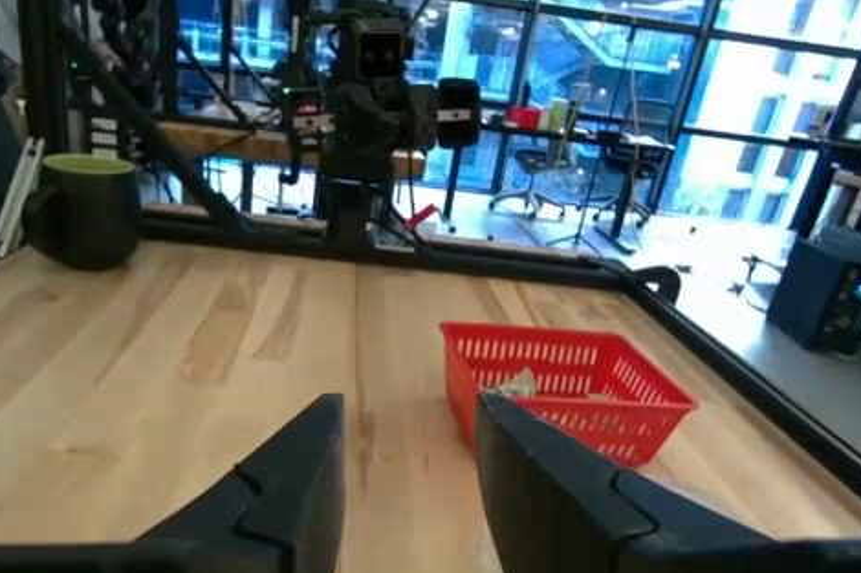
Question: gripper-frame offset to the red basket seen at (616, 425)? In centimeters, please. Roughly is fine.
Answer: 15 centimeters right, 14 centimeters down, 24 centimeters forward

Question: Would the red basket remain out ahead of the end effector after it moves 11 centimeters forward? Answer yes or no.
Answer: yes

